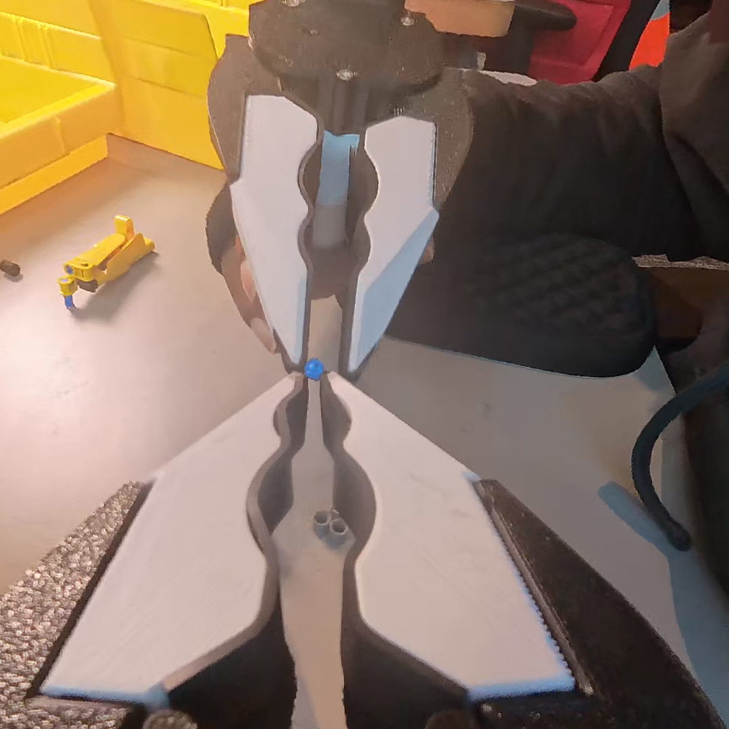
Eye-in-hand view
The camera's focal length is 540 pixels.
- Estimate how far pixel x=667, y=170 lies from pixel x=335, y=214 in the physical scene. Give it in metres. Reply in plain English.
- The direct distance between pixel x=335, y=214 and pixel x=667, y=170 works out to 0.231m.
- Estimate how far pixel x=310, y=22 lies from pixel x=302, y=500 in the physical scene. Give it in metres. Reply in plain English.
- The direct distance between pixel x=302, y=500 and pixel x=310, y=22 works out to 0.181m.
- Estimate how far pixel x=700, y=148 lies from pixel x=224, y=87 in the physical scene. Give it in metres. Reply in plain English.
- The direct distance between pixel x=224, y=87 and pixel x=700, y=148 works out to 0.266m.
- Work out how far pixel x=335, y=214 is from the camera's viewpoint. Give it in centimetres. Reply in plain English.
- From the lens, pixel x=335, y=214 is about 23.0cm away.
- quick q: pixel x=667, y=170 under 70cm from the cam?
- Yep.
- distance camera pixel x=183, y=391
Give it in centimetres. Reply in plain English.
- The z-distance from the camera to pixel x=183, y=391 is 26.3cm.
